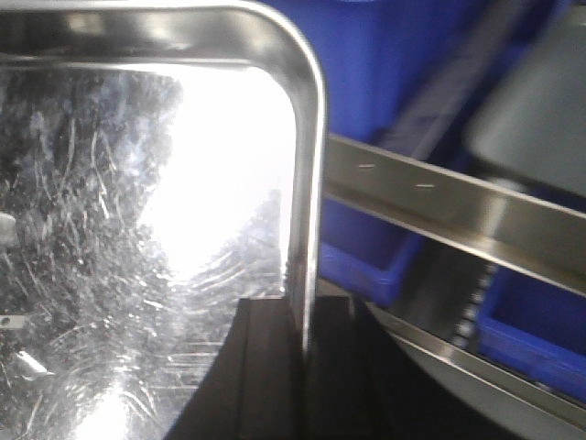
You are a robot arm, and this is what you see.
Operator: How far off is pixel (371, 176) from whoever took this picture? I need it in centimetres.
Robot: Approx. 42 centimetres.
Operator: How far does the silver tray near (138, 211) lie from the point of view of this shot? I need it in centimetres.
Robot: Approx. 13 centimetres.
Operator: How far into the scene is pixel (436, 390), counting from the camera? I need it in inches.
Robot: Approx. 3 inches.
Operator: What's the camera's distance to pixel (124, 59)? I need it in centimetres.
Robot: Approx. 14 centimetres.
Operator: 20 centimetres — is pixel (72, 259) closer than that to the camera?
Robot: Yes.
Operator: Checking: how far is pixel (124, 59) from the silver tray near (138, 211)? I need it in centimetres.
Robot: Approx. 5 centimetres.
